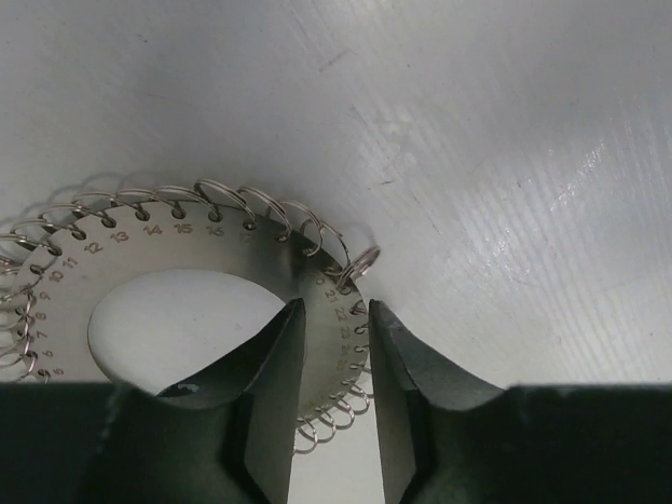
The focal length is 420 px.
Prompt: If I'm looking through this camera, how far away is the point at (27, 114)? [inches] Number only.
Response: 5

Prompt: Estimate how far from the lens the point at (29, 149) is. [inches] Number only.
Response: 5

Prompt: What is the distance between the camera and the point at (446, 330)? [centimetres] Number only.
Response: 19

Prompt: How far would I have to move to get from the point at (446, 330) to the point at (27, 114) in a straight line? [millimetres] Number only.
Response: 171

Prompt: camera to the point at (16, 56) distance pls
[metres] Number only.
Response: 0.11

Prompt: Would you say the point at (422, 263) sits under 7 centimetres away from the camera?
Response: No

